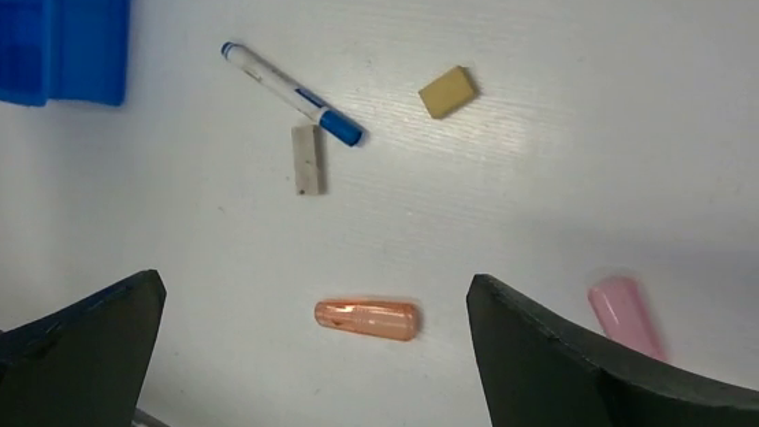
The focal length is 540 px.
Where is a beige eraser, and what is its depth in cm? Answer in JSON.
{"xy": [447, 93], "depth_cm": 35.6}
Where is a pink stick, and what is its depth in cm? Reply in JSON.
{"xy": [625, 315], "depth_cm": 32.1}
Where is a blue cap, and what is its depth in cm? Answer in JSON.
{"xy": [342, 129], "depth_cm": 39.6}
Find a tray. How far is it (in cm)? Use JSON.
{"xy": [122, 3], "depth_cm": 49.8}
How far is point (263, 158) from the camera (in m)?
0.45
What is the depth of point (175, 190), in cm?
50.5
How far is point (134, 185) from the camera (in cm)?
53.1
